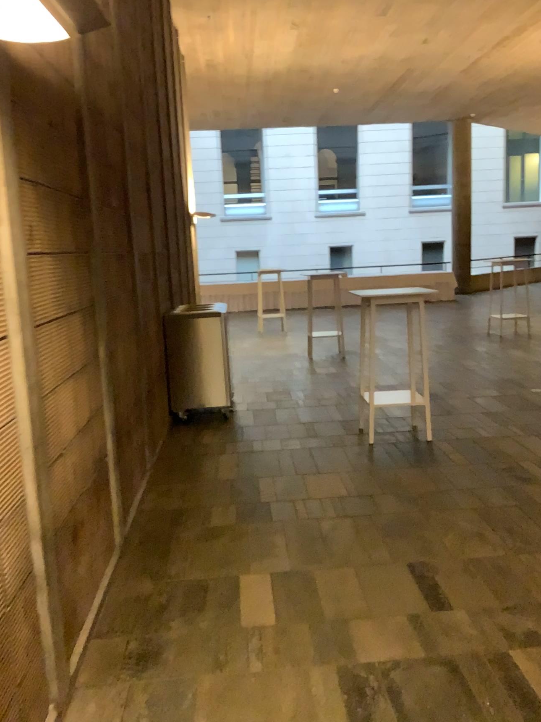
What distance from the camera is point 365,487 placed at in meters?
4.32

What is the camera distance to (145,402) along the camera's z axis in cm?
483

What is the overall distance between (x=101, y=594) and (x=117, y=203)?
7.33 ft

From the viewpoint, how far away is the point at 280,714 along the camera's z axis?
2.29 m

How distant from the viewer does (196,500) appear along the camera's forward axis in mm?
4277

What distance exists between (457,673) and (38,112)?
2.55 m

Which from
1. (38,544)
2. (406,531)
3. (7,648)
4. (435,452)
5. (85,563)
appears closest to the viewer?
(7,648)

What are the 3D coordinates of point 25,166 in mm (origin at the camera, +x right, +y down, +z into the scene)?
(-829, -661, 2279)

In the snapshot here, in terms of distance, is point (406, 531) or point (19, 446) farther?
point (406, 531)

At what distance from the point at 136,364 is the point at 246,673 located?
2.48 metres

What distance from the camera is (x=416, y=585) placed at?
3.07 meters

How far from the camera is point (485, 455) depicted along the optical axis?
473 centimetres

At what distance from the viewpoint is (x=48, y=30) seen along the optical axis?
1632 mm

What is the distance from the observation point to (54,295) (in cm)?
256

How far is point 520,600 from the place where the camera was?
2880 mm

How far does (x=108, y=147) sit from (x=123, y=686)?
8.86 feet

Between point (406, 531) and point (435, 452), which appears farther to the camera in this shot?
point (435, 452)

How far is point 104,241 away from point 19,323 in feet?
5.39

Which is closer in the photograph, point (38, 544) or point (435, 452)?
point (38, 544)

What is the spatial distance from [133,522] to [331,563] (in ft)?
4.18

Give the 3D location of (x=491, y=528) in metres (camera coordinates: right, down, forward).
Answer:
(1.18, 0.89, 3.59)

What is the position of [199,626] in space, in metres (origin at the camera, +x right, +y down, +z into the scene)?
(-0.30, 1.11, 2.85)

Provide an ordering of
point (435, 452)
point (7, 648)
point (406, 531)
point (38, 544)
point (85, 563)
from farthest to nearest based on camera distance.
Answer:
point (435, 452) > point (406, 531) > point (85, 563) > point (38, 544) > point (7, 648)
